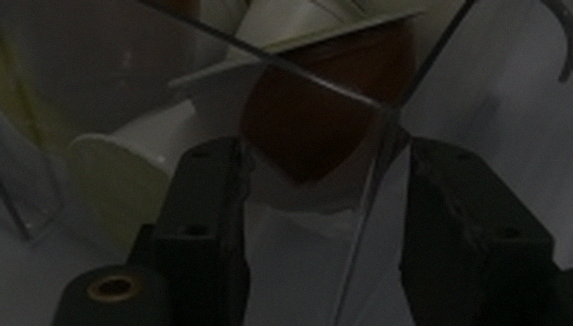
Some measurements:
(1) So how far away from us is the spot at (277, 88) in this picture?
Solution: approximately 9.5 centimetres
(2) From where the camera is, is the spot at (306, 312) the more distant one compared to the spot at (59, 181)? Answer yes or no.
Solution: no
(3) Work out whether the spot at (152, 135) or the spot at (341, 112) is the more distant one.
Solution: the spot at (152, 135)
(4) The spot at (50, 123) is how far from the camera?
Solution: approximately 14.9 centimetres
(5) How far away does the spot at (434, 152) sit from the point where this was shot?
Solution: approximately 10.0 centimetres
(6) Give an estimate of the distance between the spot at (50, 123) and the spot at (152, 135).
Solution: approximately 4.0 centimetres
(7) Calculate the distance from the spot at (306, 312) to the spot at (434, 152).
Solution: approximately 5.8 centimetres
